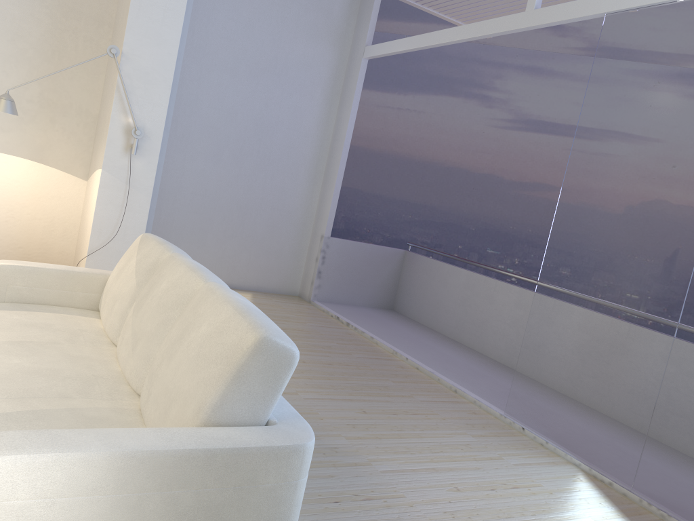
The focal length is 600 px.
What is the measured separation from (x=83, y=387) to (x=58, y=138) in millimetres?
2943

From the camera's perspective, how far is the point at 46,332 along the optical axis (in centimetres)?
268

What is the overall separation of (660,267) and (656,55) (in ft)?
4.10

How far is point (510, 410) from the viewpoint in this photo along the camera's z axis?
408 cm

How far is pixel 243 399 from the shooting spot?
5.57ft

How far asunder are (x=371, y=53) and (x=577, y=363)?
13.2 feet

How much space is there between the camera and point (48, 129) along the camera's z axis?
14.6 feet

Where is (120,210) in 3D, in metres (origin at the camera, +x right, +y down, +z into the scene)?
(-1.55, -0.34, 4.13)

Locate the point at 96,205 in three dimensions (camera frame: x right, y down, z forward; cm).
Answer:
(-169, -37, 405)

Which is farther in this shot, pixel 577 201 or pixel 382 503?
pixel 577 201

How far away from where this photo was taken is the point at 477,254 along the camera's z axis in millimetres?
9451

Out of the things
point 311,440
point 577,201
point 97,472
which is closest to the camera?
point 97,472

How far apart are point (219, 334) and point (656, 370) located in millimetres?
2522

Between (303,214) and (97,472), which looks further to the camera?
(303,214)

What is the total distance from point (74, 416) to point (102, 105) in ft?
10.3

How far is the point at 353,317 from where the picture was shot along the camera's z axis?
634 centimetres

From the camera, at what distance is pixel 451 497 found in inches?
110

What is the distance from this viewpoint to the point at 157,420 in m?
1.88

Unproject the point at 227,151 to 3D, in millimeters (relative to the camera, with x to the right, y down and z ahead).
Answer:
(-1258, -1144, 6318)

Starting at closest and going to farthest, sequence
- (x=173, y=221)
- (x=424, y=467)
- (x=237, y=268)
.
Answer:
(x=424, y=467) < (x=173, y=221) < (x=237, y=268)

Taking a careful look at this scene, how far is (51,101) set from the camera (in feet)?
14.5

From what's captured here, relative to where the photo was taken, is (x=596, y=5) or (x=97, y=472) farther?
(x=596, y=5)

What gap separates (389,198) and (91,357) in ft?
25.5
